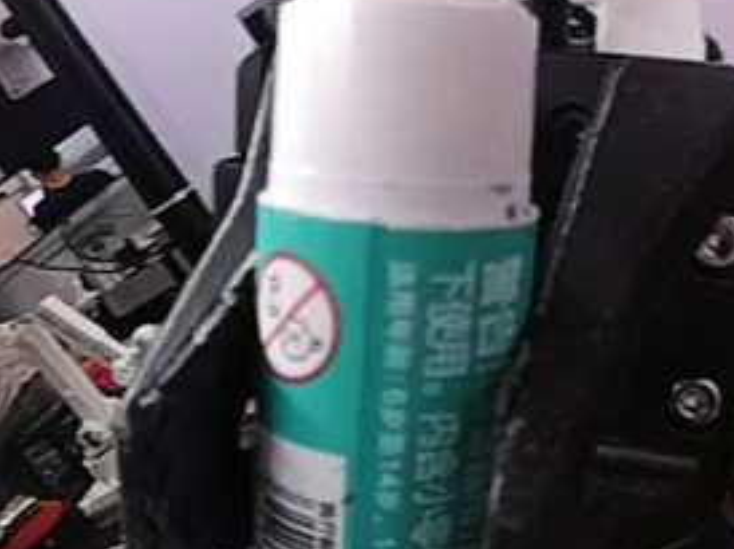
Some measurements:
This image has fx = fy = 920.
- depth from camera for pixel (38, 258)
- Around 36.1 in.
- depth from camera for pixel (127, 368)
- Around 48.9 in.
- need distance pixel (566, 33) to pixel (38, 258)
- Around 34.0 in.
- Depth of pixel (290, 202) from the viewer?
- Around 2.8 in.
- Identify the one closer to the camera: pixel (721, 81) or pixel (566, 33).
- Pixel (721, 81).
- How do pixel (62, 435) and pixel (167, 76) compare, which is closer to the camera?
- Pixel (167, 76).
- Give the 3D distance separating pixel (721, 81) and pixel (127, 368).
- Around 47.4 in.
